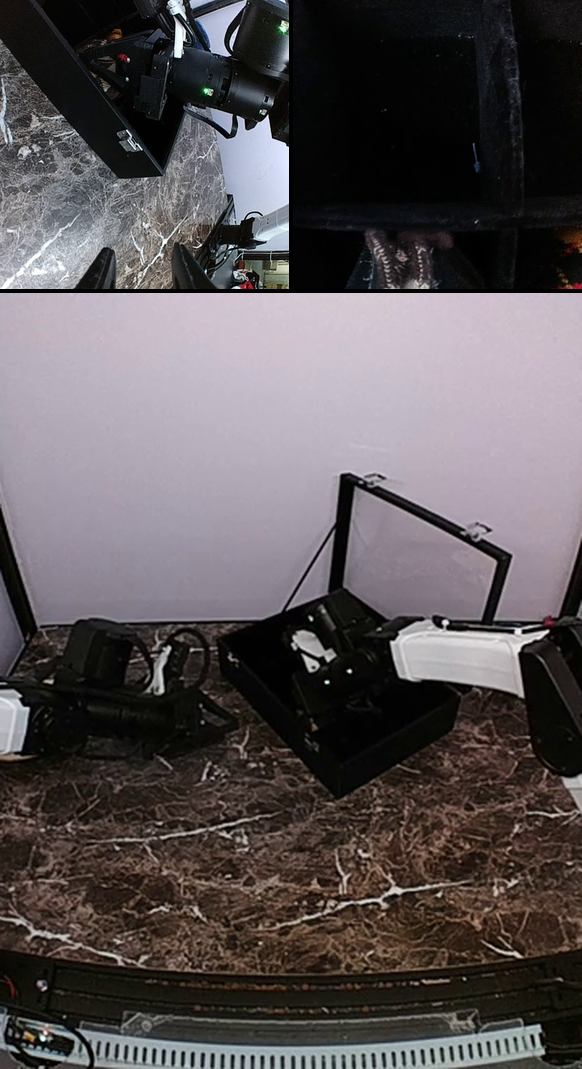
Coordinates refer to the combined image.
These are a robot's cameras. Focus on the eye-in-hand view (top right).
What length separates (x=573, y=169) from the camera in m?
0.134

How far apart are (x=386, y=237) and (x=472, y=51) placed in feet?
0.330

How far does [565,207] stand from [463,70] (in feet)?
0.266

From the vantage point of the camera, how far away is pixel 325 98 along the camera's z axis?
0.384ft

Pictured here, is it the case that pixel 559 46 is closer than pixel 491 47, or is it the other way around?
pixel 491 47

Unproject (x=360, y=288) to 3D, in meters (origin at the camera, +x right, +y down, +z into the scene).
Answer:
(-0.018, 0.035, 0.061)

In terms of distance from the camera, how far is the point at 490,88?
0.108 m

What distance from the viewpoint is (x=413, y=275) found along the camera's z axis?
0.065 meters

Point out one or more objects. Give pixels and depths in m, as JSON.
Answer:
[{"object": "black divided box", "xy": [500, 66], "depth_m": 0.092}]

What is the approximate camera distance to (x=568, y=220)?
0.082 m

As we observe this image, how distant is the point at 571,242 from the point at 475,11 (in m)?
0.103

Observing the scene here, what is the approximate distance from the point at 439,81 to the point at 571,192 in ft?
0.284

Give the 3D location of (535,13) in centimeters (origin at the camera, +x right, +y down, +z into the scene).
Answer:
(4.6, -5.8, 11.4)

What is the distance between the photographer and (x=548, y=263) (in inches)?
4.37

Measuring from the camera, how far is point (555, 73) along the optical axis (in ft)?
0.456

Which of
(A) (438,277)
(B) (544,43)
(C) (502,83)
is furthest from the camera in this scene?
(B) (544,43)

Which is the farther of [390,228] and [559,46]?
[559,46]

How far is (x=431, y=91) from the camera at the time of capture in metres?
0.137
